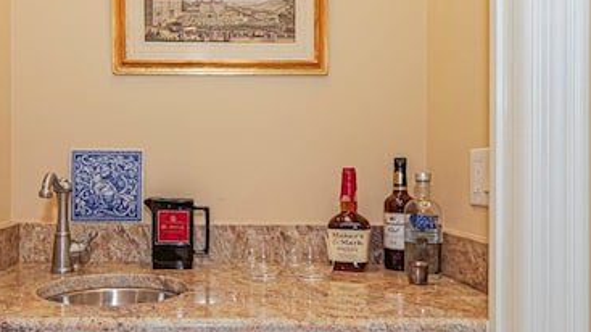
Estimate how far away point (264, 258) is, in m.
1.650
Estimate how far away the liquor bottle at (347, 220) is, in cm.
149.9
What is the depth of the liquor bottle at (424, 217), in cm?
139.6
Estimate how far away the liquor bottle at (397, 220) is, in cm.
150.7
